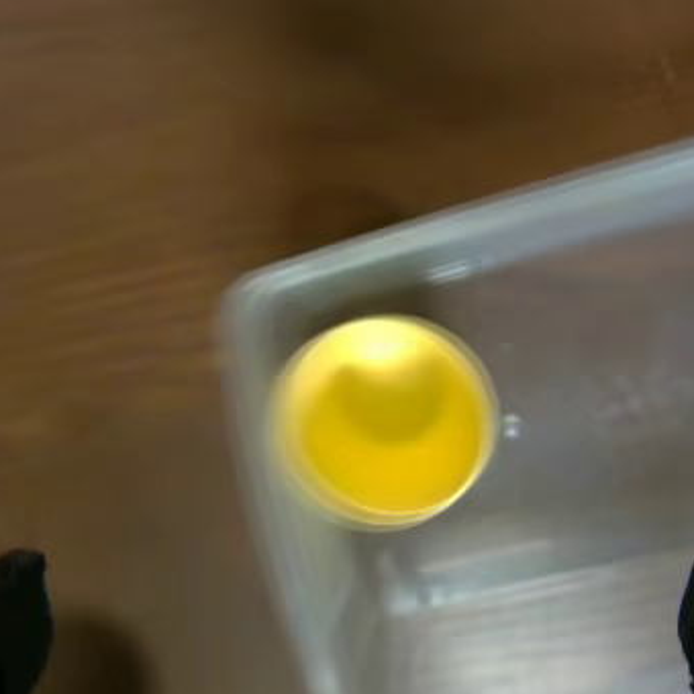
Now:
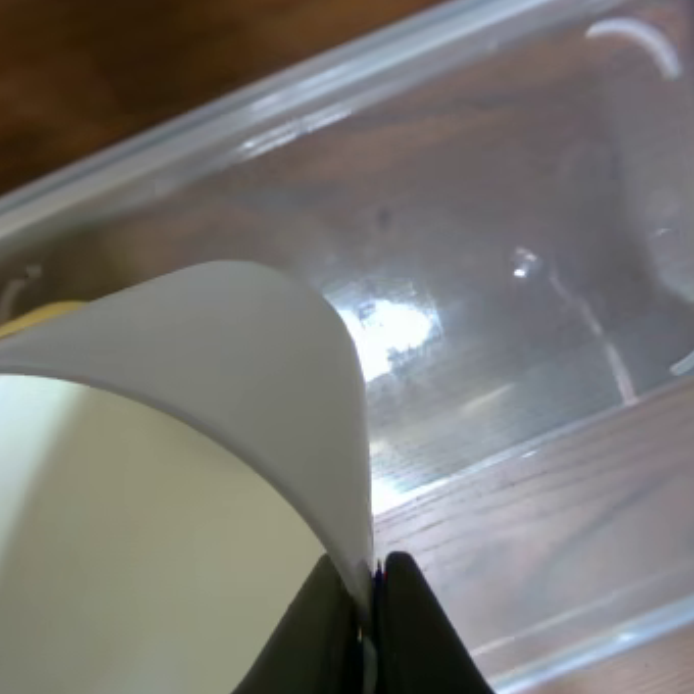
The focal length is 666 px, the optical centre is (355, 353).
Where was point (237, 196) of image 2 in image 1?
[538, 282]
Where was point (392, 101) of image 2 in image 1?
[664, 230]
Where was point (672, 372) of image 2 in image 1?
out of view
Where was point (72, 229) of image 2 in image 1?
[415, 288]
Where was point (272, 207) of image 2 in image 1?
[562, 293]
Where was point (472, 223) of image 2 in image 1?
out of view
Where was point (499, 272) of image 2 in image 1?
out of view
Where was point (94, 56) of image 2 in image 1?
[461, 177]
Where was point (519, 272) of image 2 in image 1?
out of view
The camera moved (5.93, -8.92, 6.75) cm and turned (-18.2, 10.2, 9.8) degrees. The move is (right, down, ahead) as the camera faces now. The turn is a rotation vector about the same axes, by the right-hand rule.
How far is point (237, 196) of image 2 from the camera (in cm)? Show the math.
Same point in image 1: (538, 282)
Lens distortion: small
With the camera's turn undone = (538, 282) rotated by (18.2, -10.2, -9.8) degrees = (392, 36)
Shift in y = 36 - 196 = -160 px
Pixels from centre = 36 - 353 = -317 px
Depth = (focal length * move down - pixels from centre * move ahead) / shift = (666 * (-8.92) - (-317) * 6.75) / (-160) = (-5940.72 - (-2139.75)) / (-160) = -3800.97 / (-160) = 23.8 cm
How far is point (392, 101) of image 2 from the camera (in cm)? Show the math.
Same point in image 1: (664, 230)
Lens distortion: small
With the camera's turn undone = (664, 230) rotated by (18.2, -10.2, -9.8) degrees = (514, -41)
Shift in y = -41 - 101 = -142 px
Pixels from centre = -41 - 353 = -394 px
Depth = (focal length * move down - pixels from centre * move ahead) / shift = (666 * (-8.92) - (-394) * 6.75) / (-142) = (-5940.72 - (-2659.5)) / (-142) = -3281.22 / (-142) = 23.1 cm
